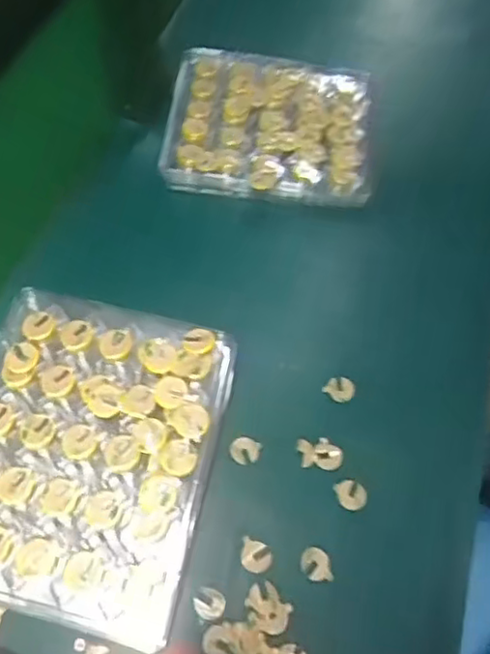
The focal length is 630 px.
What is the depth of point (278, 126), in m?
0.53
